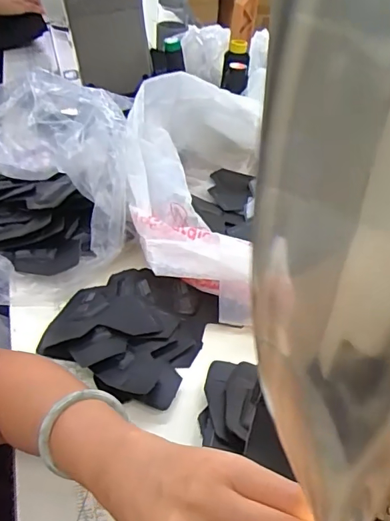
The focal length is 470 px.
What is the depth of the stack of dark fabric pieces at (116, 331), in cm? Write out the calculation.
Opposite edges: (70, 299), (190, 366)
True span ≈ 15.3 cm
Span in the image = √((190 − 70)² + (366 − 299)²) = 137 px
Depth = focal length × true span / span in the image = 470 × 15.3 / 137 = 52.5 cm
